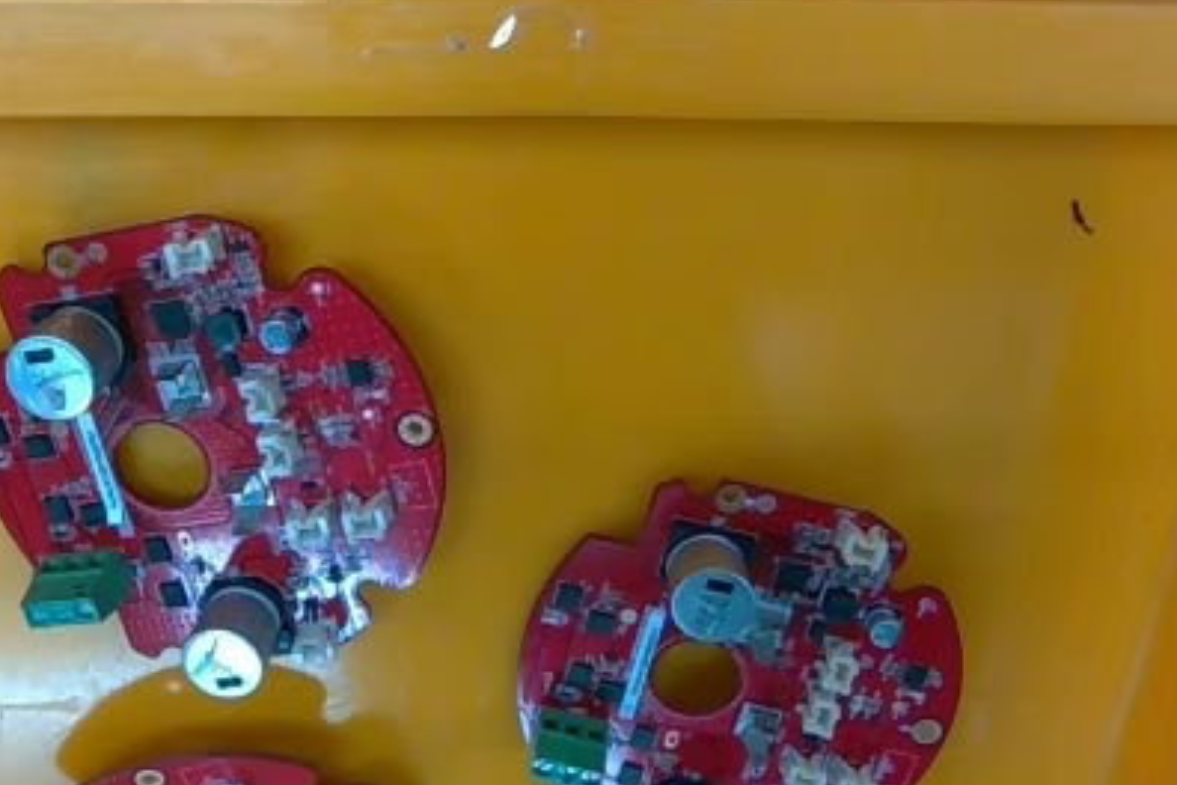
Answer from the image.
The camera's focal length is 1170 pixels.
From one end to the other, the green terminal block near <60, 593> is roughly 21 mm.
